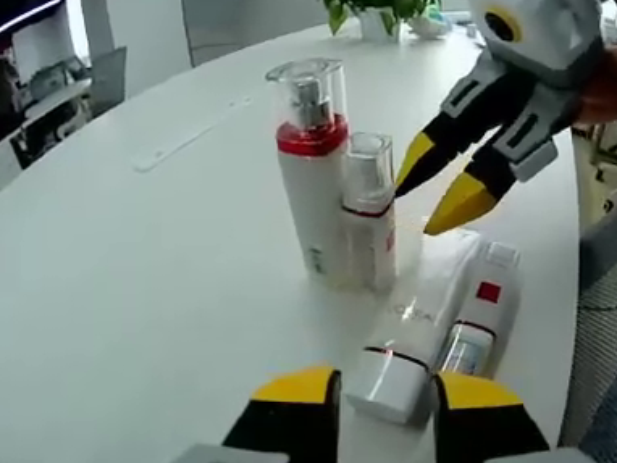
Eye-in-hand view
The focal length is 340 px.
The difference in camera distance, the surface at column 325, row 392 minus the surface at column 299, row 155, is -10.1 centimetres.
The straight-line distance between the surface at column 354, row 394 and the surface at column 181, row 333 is 15.5 centimetres.
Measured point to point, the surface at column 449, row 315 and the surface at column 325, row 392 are 14.4 centimetres apart.
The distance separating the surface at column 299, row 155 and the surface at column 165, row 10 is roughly 318.9 centimetres.
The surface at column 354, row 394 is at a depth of 17.3 centimetres.
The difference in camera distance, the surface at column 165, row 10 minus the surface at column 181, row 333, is 212.8 centimetres.
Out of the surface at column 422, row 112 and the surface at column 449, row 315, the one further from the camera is the surface at column 422, row 112.
